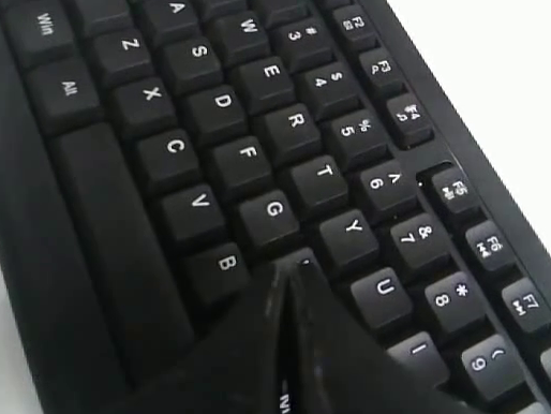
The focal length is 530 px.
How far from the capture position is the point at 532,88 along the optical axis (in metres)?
0.206

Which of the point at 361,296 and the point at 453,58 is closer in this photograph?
the point at 361,296

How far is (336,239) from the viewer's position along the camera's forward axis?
151 millimetres

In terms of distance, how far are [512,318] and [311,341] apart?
9.1 cm

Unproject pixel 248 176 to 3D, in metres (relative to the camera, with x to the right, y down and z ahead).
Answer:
(-0.008, -0.009, 0.153)

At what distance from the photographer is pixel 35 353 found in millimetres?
136

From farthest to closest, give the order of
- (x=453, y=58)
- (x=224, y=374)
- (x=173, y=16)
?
(x=453, y=58)
(x=173, y=16)
(x=224, y=374)

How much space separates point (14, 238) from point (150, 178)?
39 millimetres

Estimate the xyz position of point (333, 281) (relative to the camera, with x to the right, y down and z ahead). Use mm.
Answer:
(16, 21, 148)

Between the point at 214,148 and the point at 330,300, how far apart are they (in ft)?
0.239

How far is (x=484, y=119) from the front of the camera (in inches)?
7.76

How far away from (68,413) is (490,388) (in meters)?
0.107

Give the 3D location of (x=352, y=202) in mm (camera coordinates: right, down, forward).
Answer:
(23, -1, 159)

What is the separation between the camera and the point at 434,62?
8.01 inches

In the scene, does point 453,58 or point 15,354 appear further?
point 453,58

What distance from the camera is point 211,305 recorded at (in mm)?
140

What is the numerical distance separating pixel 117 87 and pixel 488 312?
126 millimetres

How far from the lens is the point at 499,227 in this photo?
0.162 m

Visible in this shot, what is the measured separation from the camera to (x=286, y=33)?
17.2cm

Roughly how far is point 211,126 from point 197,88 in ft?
0.050

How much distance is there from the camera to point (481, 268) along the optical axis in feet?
0.504

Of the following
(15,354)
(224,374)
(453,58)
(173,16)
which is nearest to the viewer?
(224,374)

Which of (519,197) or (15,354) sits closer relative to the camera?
(15,354)
